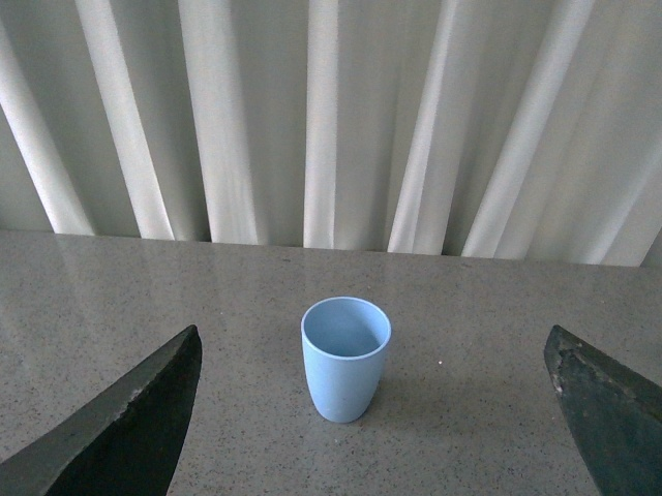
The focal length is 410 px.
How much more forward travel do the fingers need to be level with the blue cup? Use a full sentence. In the pointing direction, the distance still to close between the jaws and the blue cup is 23.9 cm.
